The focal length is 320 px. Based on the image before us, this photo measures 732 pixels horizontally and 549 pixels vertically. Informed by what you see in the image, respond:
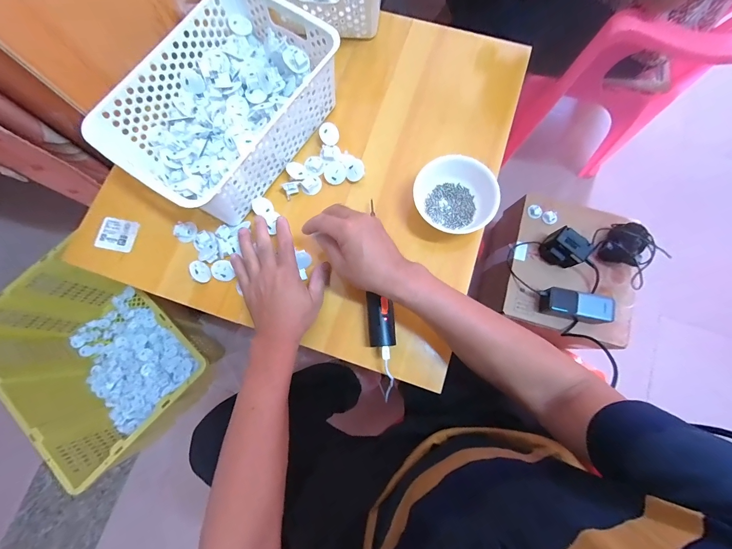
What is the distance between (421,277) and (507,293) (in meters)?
0.446

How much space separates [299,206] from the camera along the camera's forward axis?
49.0cm

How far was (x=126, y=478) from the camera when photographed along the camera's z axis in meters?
0.874

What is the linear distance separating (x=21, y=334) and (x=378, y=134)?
101.1 cm

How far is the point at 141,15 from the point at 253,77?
22.6 centimetres

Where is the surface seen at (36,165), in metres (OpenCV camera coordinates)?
(-0.578, -0.191, 0.553)

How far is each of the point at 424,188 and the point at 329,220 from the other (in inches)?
7.21

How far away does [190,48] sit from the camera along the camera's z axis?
0.452 m

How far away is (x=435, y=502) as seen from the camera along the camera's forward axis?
36.0cm

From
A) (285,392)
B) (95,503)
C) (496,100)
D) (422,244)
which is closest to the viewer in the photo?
(285,392)

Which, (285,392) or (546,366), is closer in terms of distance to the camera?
(546,366)

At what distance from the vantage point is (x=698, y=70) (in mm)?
645

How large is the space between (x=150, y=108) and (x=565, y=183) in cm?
110.9

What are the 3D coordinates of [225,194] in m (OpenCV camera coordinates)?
(-0.177, -0.100, 0.397)

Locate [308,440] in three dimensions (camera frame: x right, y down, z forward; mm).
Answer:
(-100, 287, 544)

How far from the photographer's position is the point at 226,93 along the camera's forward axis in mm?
476

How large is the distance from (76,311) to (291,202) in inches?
34.51

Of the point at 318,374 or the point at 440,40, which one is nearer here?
the point at 440,40

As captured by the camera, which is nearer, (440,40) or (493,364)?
(493,364)

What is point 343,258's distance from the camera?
14.29 inches

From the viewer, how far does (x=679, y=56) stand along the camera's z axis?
23.10 inches

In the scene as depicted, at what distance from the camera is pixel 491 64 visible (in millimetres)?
524

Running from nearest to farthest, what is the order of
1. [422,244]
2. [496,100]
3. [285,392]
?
[285,392] → [422,244] → [496,100]
